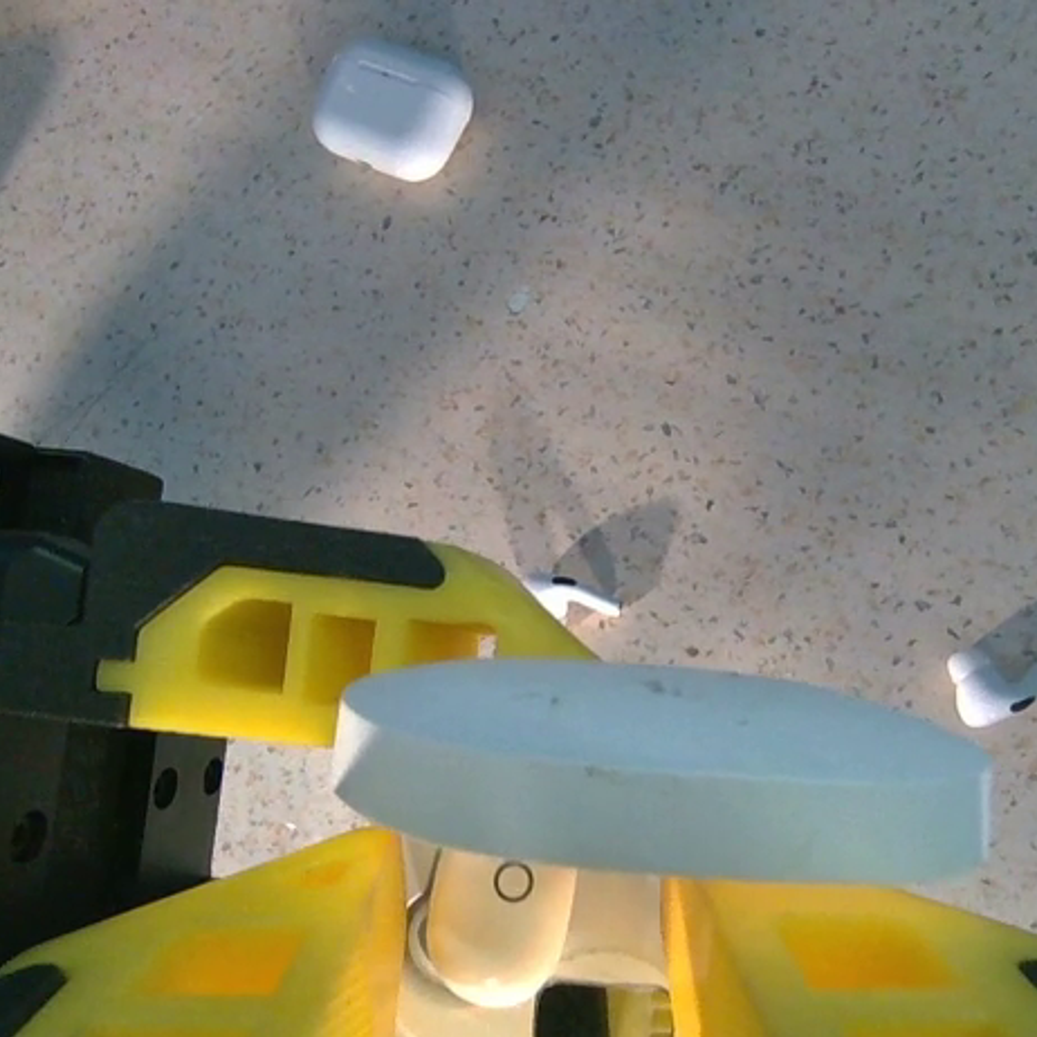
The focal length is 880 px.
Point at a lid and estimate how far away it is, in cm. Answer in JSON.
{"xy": [665, 777], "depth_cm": 6.3}
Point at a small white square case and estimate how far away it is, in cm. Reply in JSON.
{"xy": [396, 108], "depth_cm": 31.7}
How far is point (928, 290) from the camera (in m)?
0.28
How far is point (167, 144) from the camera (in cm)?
36.9
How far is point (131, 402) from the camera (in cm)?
35.8
